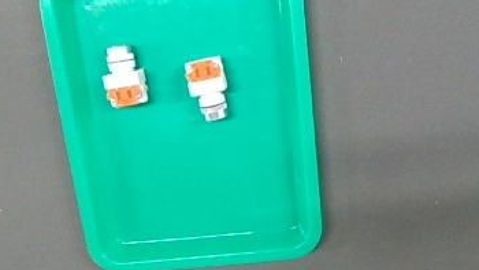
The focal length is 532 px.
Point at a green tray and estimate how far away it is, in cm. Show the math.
Position in the image: (189, 211)
Opposite edges: (61, 126), (312, 99)
Span in pixels = √((312 − 61)² + (126 − 99)²) = 252 px
Actual span ≈ 26.7 cm
Depth = focal length × actual span ÷ span in pixels = 532 × 26.7 ÷ 252 = 56.4 cm
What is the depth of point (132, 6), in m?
0.56
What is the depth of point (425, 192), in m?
0.60
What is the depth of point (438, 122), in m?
0.58
